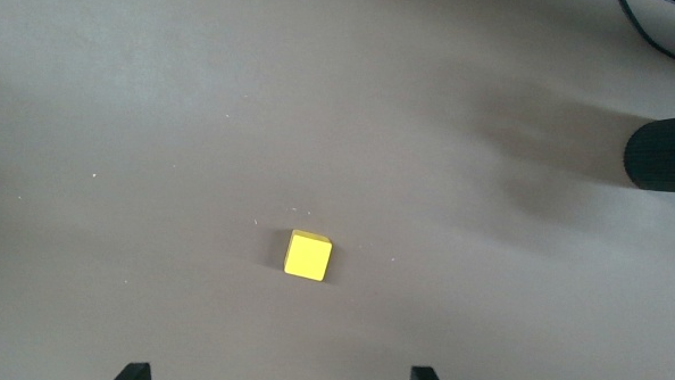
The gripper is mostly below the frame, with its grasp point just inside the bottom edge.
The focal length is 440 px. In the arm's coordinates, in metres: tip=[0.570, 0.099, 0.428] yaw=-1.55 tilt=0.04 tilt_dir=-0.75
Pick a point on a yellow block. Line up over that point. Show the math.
Yellow block: at (309, 249)
Spot straight below the gripper: (294, 238)
Gap right in the picture ≈ 0.019 m
Gap up in the picture ≈ -0.015 m
Picture right, in the arm's axes = (cos(yaw), sin(yaw)) = (cos(-1.55), sin(-1.55)) = (0.021, -1.000)
Picture up, in the arm's axes = (-sin(yaw), cos(yaw)) = (1.000, 0.021)
Move = gap right * picture right + gap up * picture up = 0.019 * (0.021, -1.000) + (-0.015) * (1.000, 0.021) = (-0.015, -0.019) m
Target = tip + move = (0.570, 0.099) + (-0.015, -0.019) = (0.555, 0.080) m
Distance to move = sqrt((-0.015)^2 + (-0.019)^2) = 0.024 m
Lined up already (within 0.02 m)? 0.024 >= 0.02, so no
